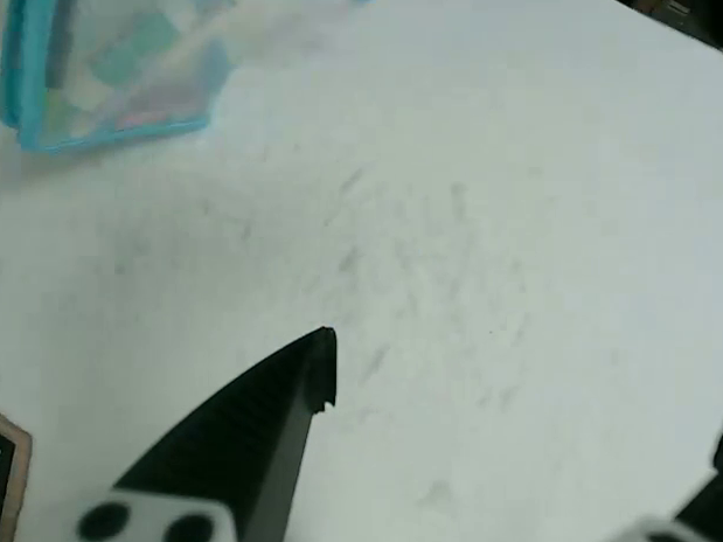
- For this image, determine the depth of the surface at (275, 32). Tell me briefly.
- About 39.5 cm.
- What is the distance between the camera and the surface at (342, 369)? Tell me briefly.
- 31.6 cm, roughly.
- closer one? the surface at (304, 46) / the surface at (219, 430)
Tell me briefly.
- That's the surface at (219, 430).
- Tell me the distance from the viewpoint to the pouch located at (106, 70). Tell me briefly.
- About 36.3 cm.
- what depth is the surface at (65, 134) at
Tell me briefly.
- Depth: 34.4 cm.
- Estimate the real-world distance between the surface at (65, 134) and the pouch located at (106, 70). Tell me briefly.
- Approximately 5.5 cm.
